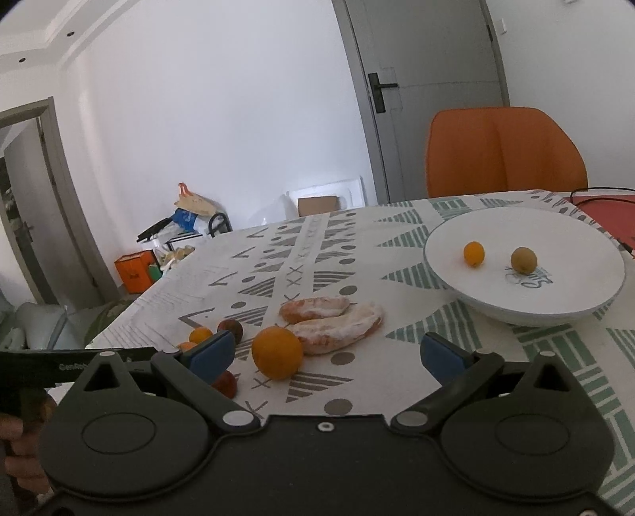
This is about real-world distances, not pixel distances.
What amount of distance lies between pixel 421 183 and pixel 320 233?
136.5cm

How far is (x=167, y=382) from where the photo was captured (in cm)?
6.8

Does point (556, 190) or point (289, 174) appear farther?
point (289, 174)

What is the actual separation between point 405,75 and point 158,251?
2.073 meters

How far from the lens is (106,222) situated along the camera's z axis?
216.7cm

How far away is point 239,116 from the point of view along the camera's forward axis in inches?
64.54

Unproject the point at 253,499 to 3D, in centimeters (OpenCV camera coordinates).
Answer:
(-1.2, 3.8, 3.5)

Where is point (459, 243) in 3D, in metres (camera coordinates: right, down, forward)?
(0.145, -0.021, 0.301)

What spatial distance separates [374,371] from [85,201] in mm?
2886

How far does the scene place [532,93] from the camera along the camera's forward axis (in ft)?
3.327

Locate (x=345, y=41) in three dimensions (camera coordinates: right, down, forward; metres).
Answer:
(0.105, -1.232, 1.317)

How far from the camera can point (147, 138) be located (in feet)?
5.826

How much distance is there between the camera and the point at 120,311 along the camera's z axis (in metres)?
2.084

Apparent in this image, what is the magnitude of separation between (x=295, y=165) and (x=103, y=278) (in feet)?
7.011

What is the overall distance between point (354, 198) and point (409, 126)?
21.40 inches

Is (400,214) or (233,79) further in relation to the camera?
(233,79)

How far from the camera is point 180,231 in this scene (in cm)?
188.1

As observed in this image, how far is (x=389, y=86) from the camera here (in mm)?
1415

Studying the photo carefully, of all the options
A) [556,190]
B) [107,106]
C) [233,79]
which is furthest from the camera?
[107,106]

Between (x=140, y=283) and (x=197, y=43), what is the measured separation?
77.13 inches

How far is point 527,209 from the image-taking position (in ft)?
0.982

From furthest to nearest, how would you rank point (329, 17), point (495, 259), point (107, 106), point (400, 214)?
point (107, 106), point (329, 17), point (400, 214), point (495, 259)

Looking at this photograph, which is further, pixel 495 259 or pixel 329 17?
pixel 329 17
